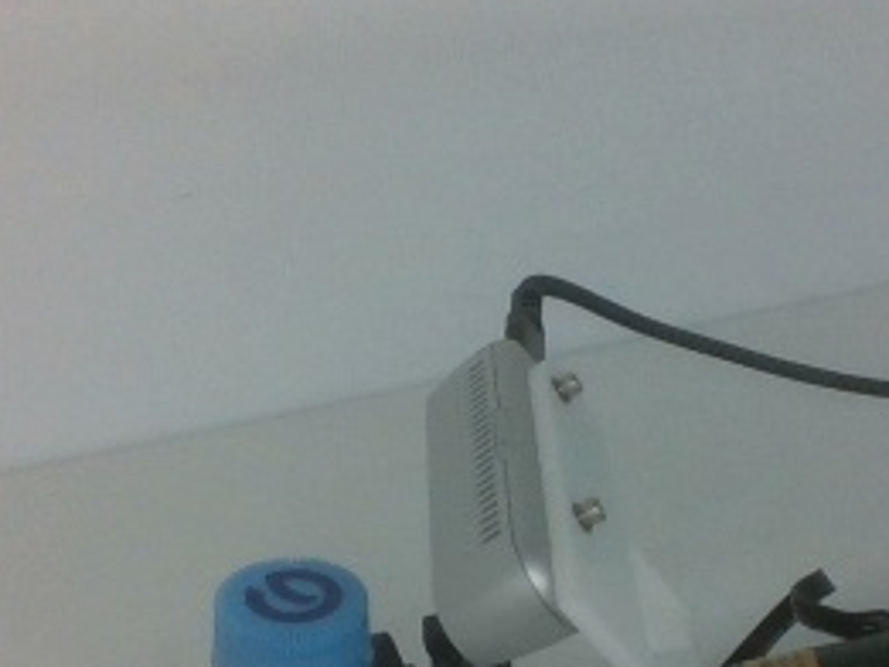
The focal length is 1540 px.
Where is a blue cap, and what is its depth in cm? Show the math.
Position in the image: (287, 651)
Edge pixels: (216, 629), (366, 629)
Span in pixels = 366 − 216 = 150 px
True span ≈ 3.1 cm
Distance from the camera = focal length × true span / span in pixels = 1540 × 3.1 / 150 = 31.8 cm
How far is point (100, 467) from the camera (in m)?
0.680
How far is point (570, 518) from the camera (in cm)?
28.6
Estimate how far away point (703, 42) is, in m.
0.703
